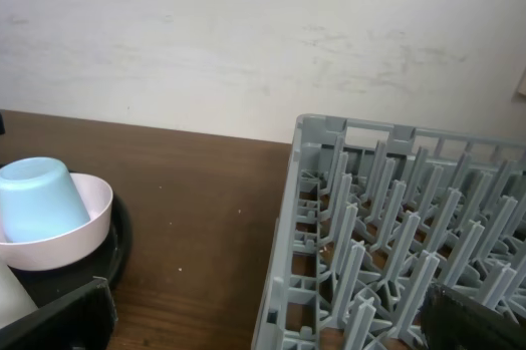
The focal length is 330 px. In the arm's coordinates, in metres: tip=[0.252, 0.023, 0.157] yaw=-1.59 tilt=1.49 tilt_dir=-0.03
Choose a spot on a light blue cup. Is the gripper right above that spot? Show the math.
Light blue cup: at (41, 207)
Spot straight below the gripper: below the picture
Offset right in the picture ≈ -0.192 m
Offset up in the picture ≈ 0.167 m
Picture right, in the arm's axes = (cos(yaw), sin(yaw)) = (cos(-1.59), sin(-1.59)) = (-0.019, -1.000)
Picture up, in the arm's axes = (-sin(yaw), cos(yaw)) = (1.000, -0.019)
Move = offset right * picture right + offset up * picture up = -0.192 * (-0.019, -1.000) + 0.167 * (1.000, -0.019) = (0.171, 0.189) m
New position = tip + move = (0.252, 0.023) + (0.171, 0.189) = (0.423, 0.212) m
Length of the move = sqrt(0.171^2 + 0.189^2) = 0.255 m
Lined up (within 0.02 m)? 0.255 >= 0.02, so no
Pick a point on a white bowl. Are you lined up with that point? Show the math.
White bowl: at (47, 254)
Spot straight below the gripper: below the picture
Offset right in the picture ≈ -0.182 m
Offset up in the picture ≈ 0.145 m
Picture right, in the arm's axes = (cos(yaw), sin(yaw)) = (cos(-1.59), sin(-1.59)) = (-0.019, -1.000)
Picture up, in the arm's axes = (-sin(yaw), cos(yaw)) = (1.000, -0.019)
Move = offset right * picture right + offset up * picture up = -0.182 * (-0.019, -1.000) + 0.145 * (1.000, -0.019) = (0.148, 0.179) m
New position = tip + move = (0.252, 0.023) + (0.148, 0.179) = (0.400, 0.202) m
Length of the move = sqrt(0.148^2 + 0.179^2) = 0.232 m
Lined up (within 0.02 m)? 0.232 >= 0.02, so no
